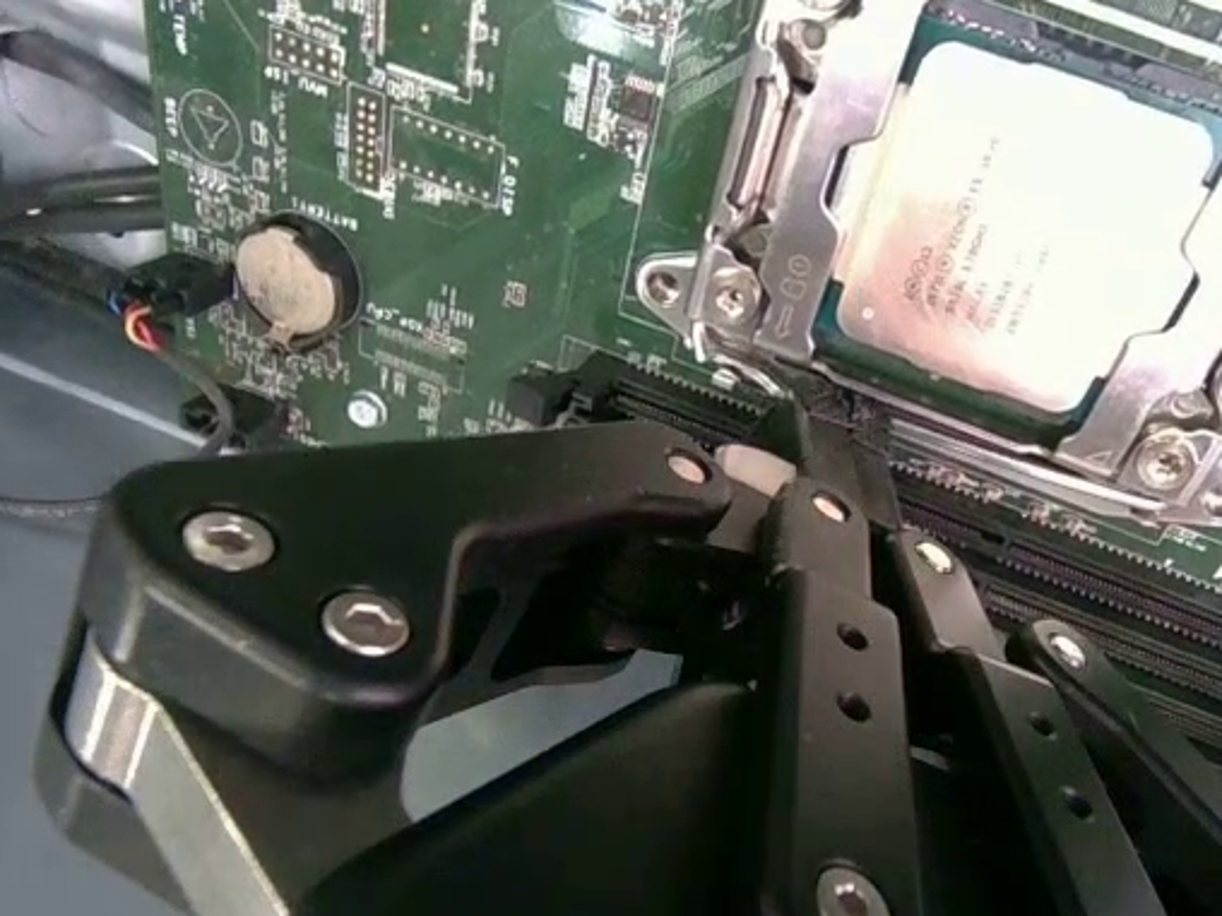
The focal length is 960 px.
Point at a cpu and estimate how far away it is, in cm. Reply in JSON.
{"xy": [1033, 224], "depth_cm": 12.7}
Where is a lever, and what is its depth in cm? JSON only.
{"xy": [751, 171], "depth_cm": 13.5}
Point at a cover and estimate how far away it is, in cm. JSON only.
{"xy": [1146, 405], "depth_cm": 13.7}
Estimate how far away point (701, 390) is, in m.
0.163
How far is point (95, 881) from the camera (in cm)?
12.3
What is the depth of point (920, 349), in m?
0.140
